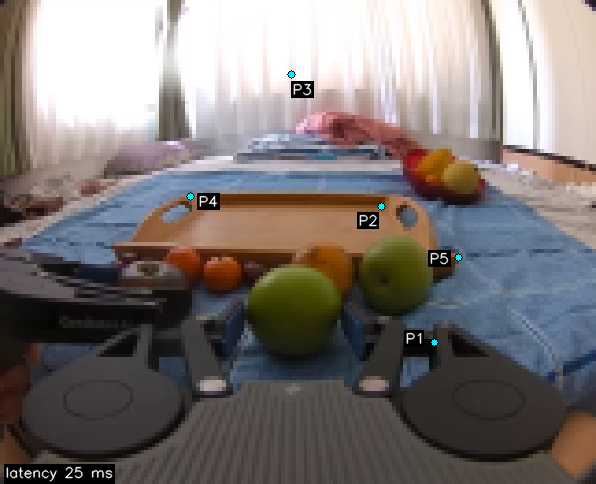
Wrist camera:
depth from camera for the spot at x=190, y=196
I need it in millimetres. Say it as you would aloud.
four hundred thirty-eight millimetres
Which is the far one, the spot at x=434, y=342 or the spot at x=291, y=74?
the spot at x=291, y=74
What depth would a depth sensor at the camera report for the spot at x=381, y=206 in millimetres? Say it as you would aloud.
four hundred forty-seven millimetres
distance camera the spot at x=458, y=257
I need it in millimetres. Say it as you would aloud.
two hundred twenty-nine millimetres
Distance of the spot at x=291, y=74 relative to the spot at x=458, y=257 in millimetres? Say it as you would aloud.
one thousand seven hundred twenty-six millimetres
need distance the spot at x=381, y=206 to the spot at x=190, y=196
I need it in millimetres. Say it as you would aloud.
three hundred nineteen millimetres
